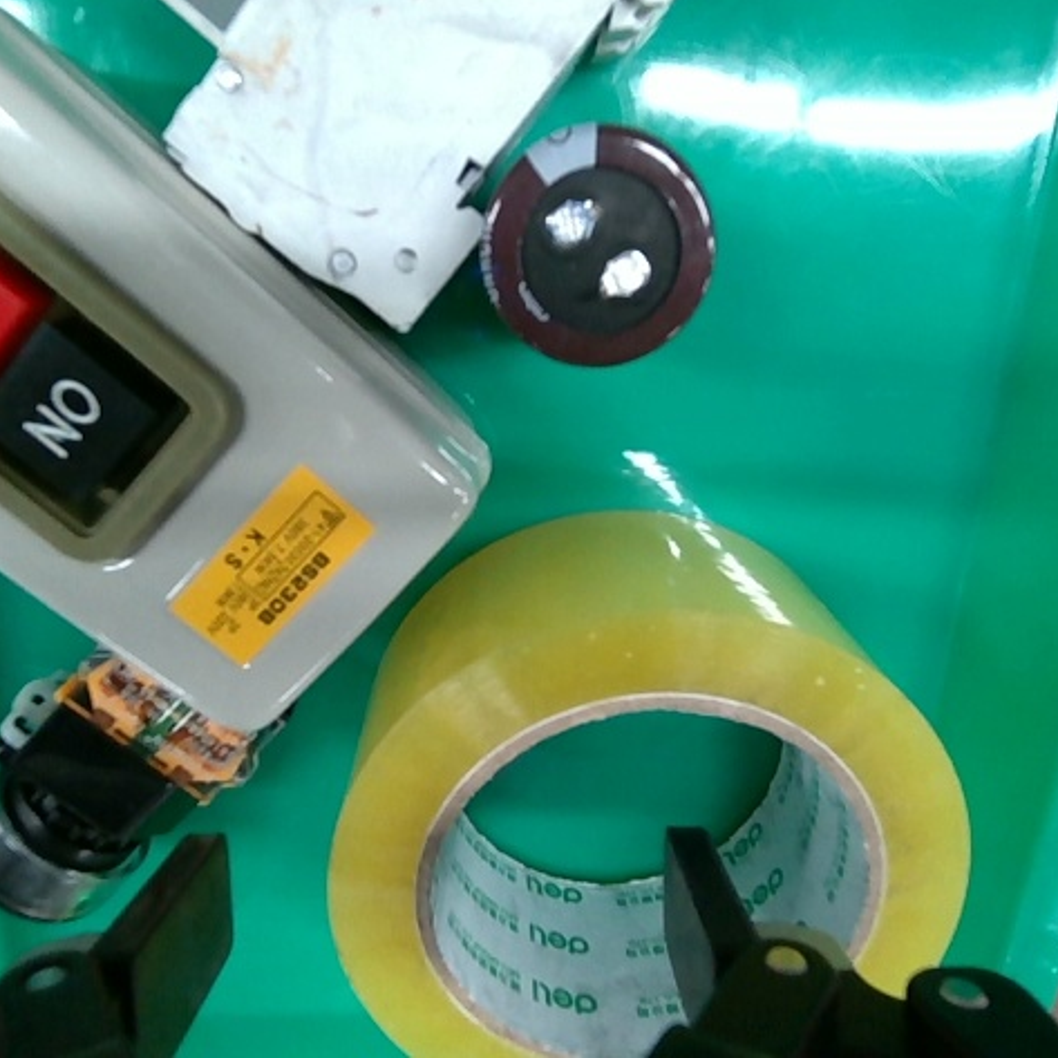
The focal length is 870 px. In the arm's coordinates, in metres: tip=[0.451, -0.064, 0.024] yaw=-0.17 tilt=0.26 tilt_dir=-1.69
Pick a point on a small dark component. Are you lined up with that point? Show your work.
Small dark component: pixel (86, 790)
Going straight down, the gripper lands at: (449, 858)
Error right in the picture ~ -0.067 m
Error up in the picture ~ 0.017 m
Picture right, in the arm's axes = (cos(yaw), sin(yaw)) = (cos(-0.17), sin(-0.17)) = (0.986, -0.169)
Picture up, in the arm's axes = (-sin(yaw), cos(yaw)) = (0.169, 0.986)
Move = error right * picture right + error up * picture up = -0.067 * (0.986, -0.169) + 0.017 * (0.169, 0.986) = (-0.063, 0.028) m
Goal = tip + move = (0.451, -0.064) + (-0.063, 0.028) = (0.388, -0.036) m
Distance to move = sqrt((-0.063)**2 + 0.028**2) = 0.069 m
Lined up (within 0.02 m)? 0.069 >= 0.02, so no
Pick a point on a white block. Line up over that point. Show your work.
White block: pixel (397, 110)
Going straight down, the gripper lands at: (449, 858)
Error right in the picture ~ -0.002 m
Error up in the picture ~ 0.129 m
Picture right, in the arm's axes = (cos(yaw), sin(yaw)) = (cos(-0.17), sin(-0.17)) = (0.986, -0.169)
Picture up, in the arm's axes = (-sin(yaw), cos(yaw)) = (0.169, 0.986)
Move = error right * picture right + error up * picture up = -0.002 * (0.986, -0.169) + 0.129 * (0.169, 0.986) = (0.020, 0.128) m
Goal = tip + move = (0.451, -0.064) + (0.020, 0.128) = (0.471, 0.064) m
Distance to move = sqrt(0.020**2 + 0.128**2) = 0.130 m
Lined up before the move (within 0.02 m)? 0.130 >= 0.02, so no
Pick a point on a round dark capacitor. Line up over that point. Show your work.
Round dark capacitor: pixel (600, 247)
Going straight down, the gripper lands at: (449, 858)
Error right in the picture ~ 0.025 m
Error up in the picture ~ 0.111 m
Picture right, in the arm's axes = (cos(yaw), sin(yaw)) = (cos(-0.17), sin(-0.17)) = (0.986, -0.169)
Picture up, in the arm's axes = (-sin(yaw), cos(yaw)) = (0.169, 0.986)
Move = error right * picture right + error up * picture up = 0.025 * (0.986, -0.169) + 0.111 * (0.169, 0.986) = (0.043, 0.105) m
Goal = tip + move = (0.451, -0.064) + (0.043, 0.105) = (0.494, 0.041) m
Distance to move = sqrt(0.043**2 + 0.105**2) = 0.113 m
Lined up before the move (within 0.02 m)? 0.113 >= 0.02, so no
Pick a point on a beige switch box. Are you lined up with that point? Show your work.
Beige switch box: pixel (95, 408)
Going straight down, the gripper lands at: (449, 858)
Error right in the picture ~ -0.042 m
Error up in the picture ~ 0.092 m
Picture right, in the arm's axes = (cos(yaw), sin(yaw)) = (cos(-0.17), sin(-0.17)) = (0.986, -0.169)
Picture up, in the arm's axes = (-sin(yaw), cos(yaw)) = (0.169, 0.986)
Move = error right * picture right + error up * picture up = -0.042 * (0.986, -0.169) + 0.092 * (0.169, 0.986) = (-0.026, 0.098) m
Goal = tip + move = (0.451, -0.064) + (-0.026, 0.098) = (0.425, 0.034) m
Distance to move = sqrt((-0.026)**2 + 0.098**2) = 0.101 m
Lined up (within 0.02 m)? 0.101 >= 0.02, so no
